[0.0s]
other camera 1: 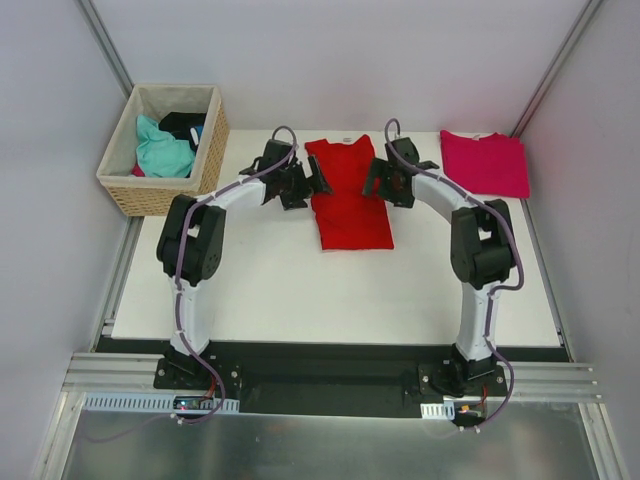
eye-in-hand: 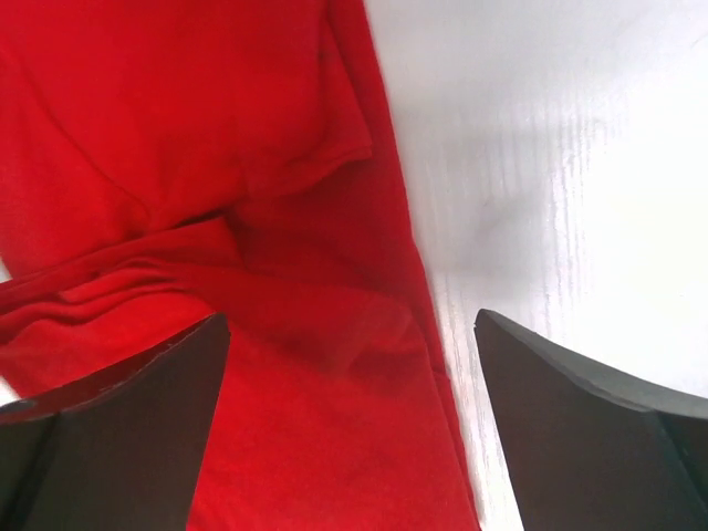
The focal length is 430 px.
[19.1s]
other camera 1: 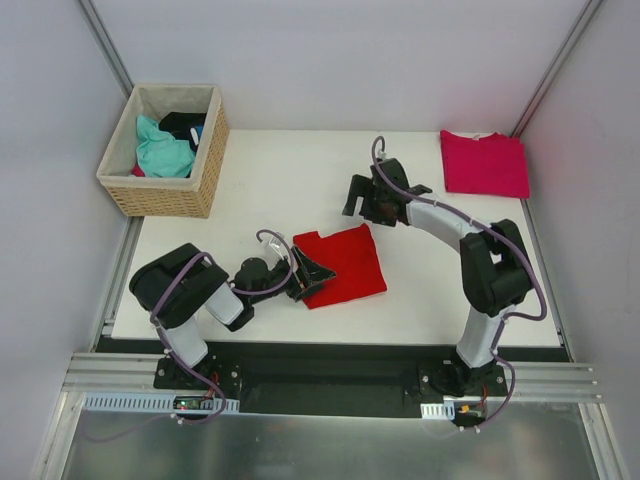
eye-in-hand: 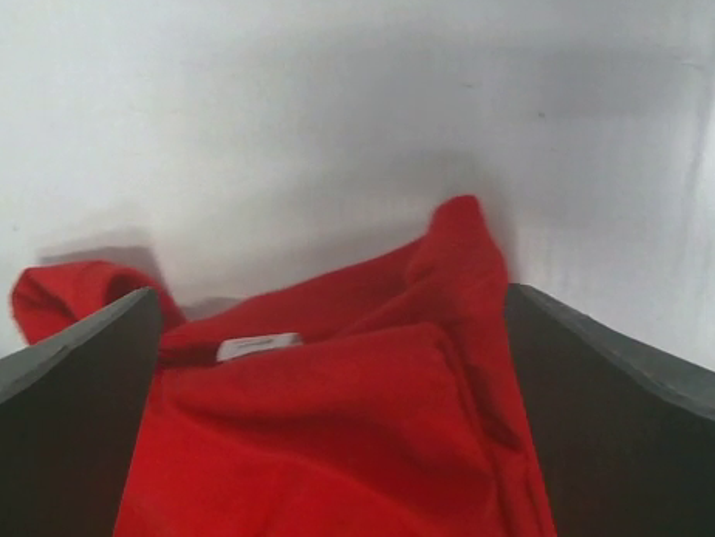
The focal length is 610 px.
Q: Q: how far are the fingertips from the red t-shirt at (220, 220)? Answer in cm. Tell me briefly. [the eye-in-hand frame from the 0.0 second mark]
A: The red t-shirt at (220, 220) is 8.5 cm away.
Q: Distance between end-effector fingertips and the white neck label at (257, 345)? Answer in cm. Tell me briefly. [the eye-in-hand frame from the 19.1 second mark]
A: approx 5.8 cm
